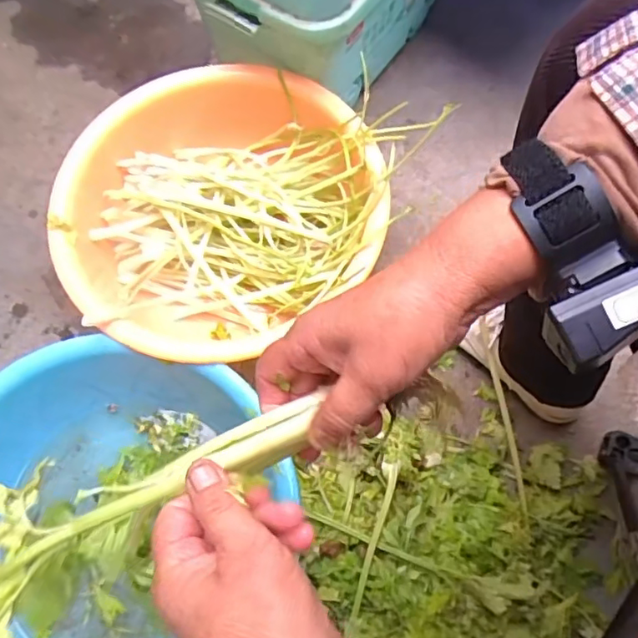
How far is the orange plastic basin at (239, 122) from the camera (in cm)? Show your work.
Edges: (47, 214), (390, 214)
Physical span ≈ 42.5 cm
Span in the image = 390 − 47 = 343 px
Focal length ≈ 570 px
Distance from the camera = focal length × physical span ÷ span in the image = 570 × 42.5 ÷ 343 = 70.6 cm
